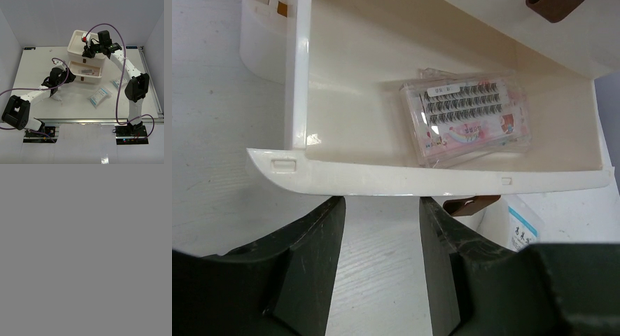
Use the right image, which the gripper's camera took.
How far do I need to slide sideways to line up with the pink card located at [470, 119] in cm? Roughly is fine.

right 7 centimeters

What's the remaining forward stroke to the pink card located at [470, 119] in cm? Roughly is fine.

9 centimeters

